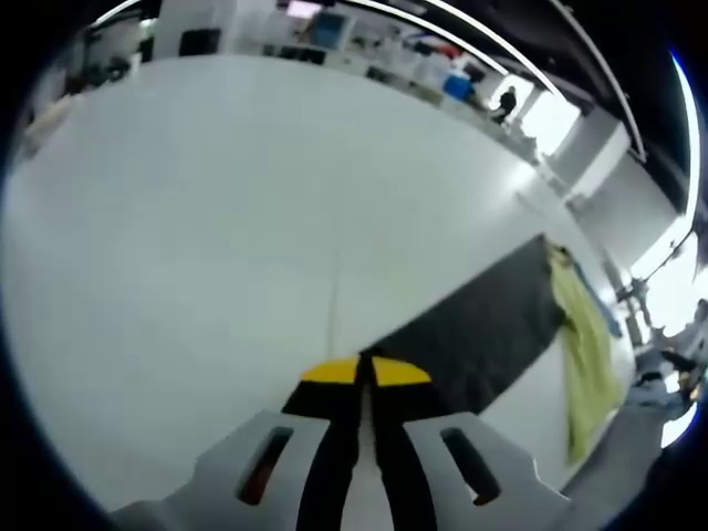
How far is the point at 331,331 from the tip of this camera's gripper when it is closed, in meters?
0.028

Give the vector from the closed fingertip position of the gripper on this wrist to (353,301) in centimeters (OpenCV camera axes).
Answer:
(-0.4, -2.1, 4.0)

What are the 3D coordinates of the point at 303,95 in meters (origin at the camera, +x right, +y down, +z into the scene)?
(-0.121, -0.331, 0.385)

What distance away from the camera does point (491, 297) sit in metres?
0.213

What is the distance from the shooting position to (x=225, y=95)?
0.987ft

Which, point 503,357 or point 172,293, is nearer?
point 172,293

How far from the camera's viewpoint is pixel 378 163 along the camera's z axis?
0.297 m

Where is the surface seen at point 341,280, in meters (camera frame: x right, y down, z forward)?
(-0.016, 0.016, 0.171)

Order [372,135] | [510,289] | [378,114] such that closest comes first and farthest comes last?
1. [510,289]
2. [372,135]
3. [378,114]

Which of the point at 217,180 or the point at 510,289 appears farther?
the point at 510,289

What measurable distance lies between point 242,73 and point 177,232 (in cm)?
56.5

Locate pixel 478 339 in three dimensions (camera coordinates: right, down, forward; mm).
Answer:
(97, 68, 174)

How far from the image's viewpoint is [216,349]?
0.111 metres

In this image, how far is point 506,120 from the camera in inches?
78.44

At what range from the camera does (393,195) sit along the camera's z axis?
0.261m

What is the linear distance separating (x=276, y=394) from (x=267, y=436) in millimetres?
68

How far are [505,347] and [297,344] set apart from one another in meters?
0.181

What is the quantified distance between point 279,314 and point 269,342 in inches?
0.77

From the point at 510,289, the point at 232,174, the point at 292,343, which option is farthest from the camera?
the point at 510,289

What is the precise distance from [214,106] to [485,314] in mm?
471

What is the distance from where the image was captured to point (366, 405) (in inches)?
4.65

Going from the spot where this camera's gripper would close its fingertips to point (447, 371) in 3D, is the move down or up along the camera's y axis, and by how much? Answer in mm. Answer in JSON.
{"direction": "down", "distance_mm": 30}

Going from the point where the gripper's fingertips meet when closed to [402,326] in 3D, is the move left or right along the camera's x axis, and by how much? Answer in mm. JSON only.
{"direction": "right", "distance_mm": 30}

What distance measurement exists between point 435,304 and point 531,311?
15.0 cm

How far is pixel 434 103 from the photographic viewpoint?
197.5 centimetres

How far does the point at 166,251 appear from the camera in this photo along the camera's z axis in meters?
0.128
